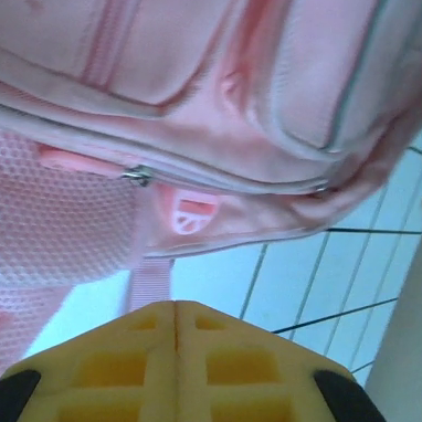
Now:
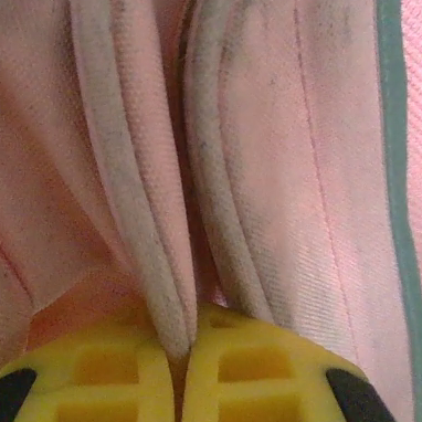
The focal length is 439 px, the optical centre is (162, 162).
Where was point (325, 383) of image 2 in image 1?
on the gripper
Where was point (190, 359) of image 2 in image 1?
on the gripper
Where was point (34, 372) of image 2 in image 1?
on the gripper
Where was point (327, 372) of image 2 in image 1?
on the gripper
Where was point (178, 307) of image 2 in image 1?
moved
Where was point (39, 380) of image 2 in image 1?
on the gripper
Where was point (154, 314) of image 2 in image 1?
on the gripper
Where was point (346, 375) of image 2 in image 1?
on the gripper
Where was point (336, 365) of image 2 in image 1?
on the gripper
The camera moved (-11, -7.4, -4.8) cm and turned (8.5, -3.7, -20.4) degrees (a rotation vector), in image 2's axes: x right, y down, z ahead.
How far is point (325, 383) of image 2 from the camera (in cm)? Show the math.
In image 1: it moves with the camera, so can't triangulate
Depth ≈ 6.0 cm
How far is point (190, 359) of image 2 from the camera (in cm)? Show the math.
In image 1: it moves with the camera, so can't triangulate
Depth ≈ 6.7 cm
